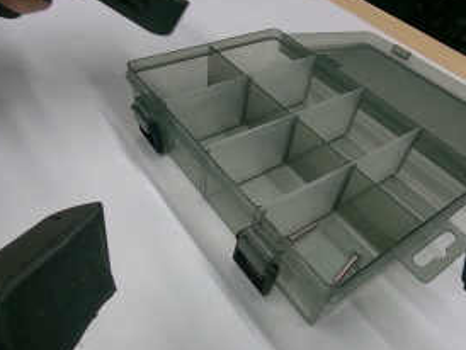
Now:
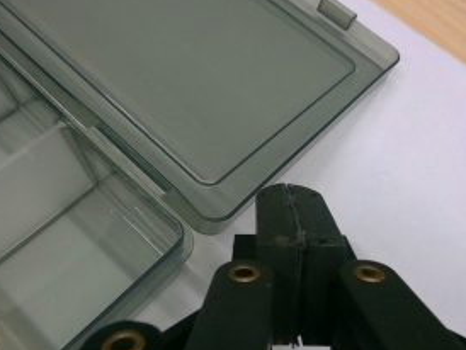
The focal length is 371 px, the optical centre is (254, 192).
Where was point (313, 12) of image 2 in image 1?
out of view
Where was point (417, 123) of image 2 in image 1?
out of view
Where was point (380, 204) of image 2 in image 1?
out of view
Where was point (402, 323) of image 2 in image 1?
on the gripper
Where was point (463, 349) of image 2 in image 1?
on the gripper
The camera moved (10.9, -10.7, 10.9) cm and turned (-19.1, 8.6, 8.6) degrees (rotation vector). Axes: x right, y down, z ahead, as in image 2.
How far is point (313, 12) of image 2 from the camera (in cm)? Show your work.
In image 1: out of view, so can't triangulate
Depth by eye ≈ 19.2 cm
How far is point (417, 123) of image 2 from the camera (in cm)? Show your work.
In image 1: out of view, so can't triangulate
Depth by eye ≈ 17.7 cm
